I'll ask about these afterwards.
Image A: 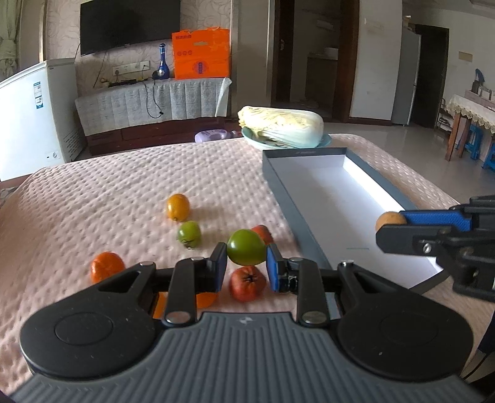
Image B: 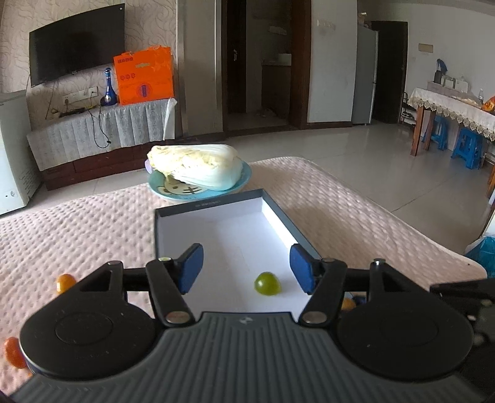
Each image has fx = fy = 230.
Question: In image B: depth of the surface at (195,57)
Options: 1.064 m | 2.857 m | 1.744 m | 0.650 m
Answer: 1.744 m

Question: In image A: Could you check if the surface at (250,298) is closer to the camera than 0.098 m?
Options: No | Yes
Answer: No

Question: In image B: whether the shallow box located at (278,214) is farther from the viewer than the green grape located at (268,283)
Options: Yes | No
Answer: Yes

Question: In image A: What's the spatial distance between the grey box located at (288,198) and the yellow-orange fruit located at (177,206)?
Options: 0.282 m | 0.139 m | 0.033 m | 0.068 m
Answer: 0.139 m

